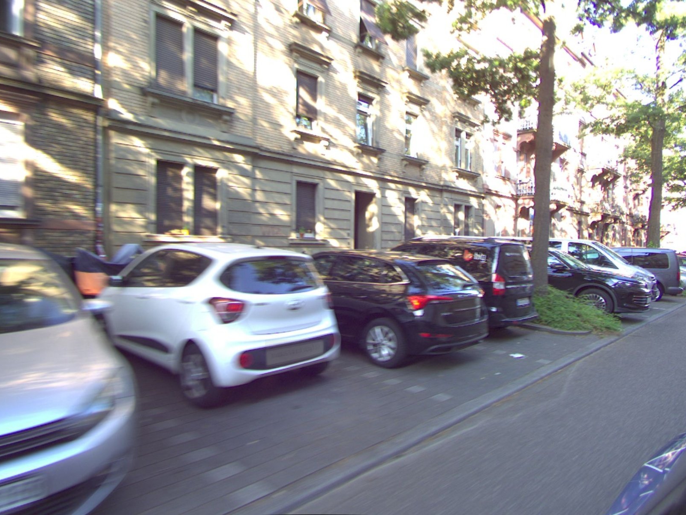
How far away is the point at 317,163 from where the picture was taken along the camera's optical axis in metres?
14.1

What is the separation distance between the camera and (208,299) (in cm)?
389

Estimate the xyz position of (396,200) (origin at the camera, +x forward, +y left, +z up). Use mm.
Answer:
(17285, -2131, 2218)

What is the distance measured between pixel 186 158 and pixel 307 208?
4.52 meters

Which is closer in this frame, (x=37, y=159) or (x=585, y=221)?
(x=37, y=159)

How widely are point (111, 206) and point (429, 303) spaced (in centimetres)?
780

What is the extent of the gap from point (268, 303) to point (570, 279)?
902 cm

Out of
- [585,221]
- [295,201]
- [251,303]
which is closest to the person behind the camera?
[251,303]

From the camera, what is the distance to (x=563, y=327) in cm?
849

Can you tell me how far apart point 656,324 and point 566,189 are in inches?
839

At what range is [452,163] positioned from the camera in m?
20.2

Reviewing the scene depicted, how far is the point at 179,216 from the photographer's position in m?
10.8

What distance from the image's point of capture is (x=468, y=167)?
21883 millimetres

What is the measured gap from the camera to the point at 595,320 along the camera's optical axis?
876 centimetres

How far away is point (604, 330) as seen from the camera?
8.50 m

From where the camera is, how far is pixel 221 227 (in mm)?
11485

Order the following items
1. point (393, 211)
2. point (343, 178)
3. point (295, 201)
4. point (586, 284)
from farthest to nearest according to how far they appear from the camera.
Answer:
point (393, 211) > point (343, 178) > point (295, 201) > point (586, 284)

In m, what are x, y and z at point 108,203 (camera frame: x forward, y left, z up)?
(9.44, 5.40, 1.20)

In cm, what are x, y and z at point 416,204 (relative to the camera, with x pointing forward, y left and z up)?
(1859, -312, 221)

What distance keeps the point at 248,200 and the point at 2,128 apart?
18.9 feet

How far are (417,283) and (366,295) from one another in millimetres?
727

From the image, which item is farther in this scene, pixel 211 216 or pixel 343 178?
pixel 343 178
